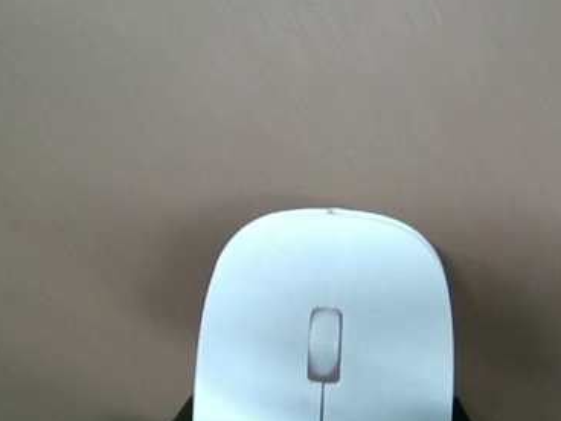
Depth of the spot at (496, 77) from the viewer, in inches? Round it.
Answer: Around 6 in.
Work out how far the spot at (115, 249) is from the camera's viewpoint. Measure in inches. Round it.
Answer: Around 7 in.
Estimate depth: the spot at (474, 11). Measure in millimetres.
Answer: Around 140 mm.
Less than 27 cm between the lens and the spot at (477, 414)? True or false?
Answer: True.
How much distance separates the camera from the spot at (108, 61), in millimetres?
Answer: Around 162 mm.
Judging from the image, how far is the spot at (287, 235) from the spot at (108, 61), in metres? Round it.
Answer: Around 0.07 m.
